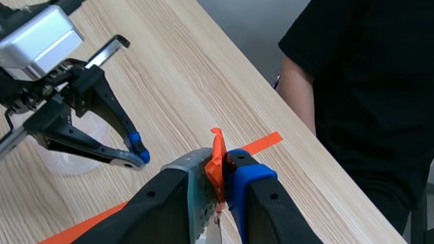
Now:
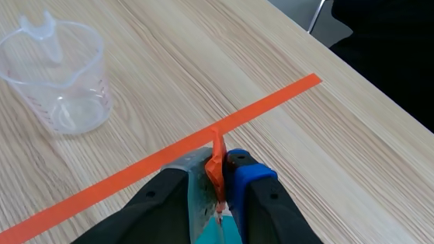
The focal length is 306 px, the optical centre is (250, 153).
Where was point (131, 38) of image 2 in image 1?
[124, 84]
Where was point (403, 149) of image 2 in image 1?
[338, 204]
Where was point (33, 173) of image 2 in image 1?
[34, 206]
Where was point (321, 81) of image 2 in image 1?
[281, 139]
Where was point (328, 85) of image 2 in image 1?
[287, 143]
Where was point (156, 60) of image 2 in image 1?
[145, 107]
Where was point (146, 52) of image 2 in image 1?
[136, 99]
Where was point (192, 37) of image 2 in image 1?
[178, 88]
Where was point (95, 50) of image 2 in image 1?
hidden
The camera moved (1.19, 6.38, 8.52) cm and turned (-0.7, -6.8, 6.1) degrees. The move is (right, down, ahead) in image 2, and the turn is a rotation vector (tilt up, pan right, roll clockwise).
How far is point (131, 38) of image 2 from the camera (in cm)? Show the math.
Match in image 1: (124, 84)
Lens distortion: small
With the camera's turn undone = (124, 84) rotated by (0.7, 6.8, -6.1) degrees = (158, 94)
Parallax in y = 94 − 38 = 56 px
Pixels from centre = 94 − 153 = -59 px
Depth = (focal length × move down − pixels from centre × move ahead) / parallax = (306 × 6.38 − (-59) × 8.52) / 56 = (1952.28 − (-502.68)) / 56 = 2454.96 / 56 = 43.8 cm
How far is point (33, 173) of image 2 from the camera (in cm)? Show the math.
Match in image 1: (34, 206)
Lens distortion: small
With the camera's turn undone = (34, 206) rotated by (0.7, 6.8, -6.1) degrees = (91, 218)
Parallax in x = 91 − 33 = 58 px
Pixels from centre = 91 − 250 = -159 px
Depth = (focal length × move right − pixels from centre × move ahead) / parallax = (306 × 1.19 − (-159) × 8.52) / 58 = (364.14 − (-1354.68)) / 58 = 1718.82 / 58 = 29.6 cm
